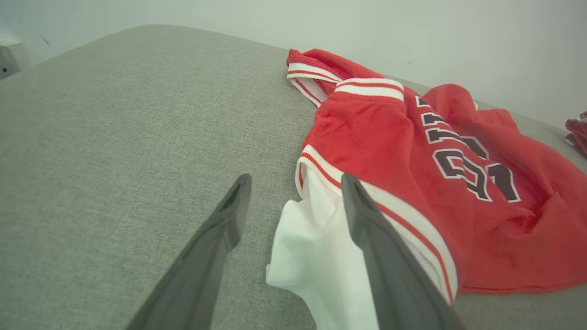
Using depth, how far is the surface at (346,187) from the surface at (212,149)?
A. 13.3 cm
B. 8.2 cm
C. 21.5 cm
A.

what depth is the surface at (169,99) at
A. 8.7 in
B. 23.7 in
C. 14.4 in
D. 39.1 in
A.

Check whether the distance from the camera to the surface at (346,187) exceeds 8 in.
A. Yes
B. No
B.

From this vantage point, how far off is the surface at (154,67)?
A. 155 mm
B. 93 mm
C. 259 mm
C.

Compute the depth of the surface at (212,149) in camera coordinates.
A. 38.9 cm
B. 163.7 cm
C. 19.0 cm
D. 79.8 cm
C.

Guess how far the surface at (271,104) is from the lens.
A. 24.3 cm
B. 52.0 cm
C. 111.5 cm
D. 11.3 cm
A.

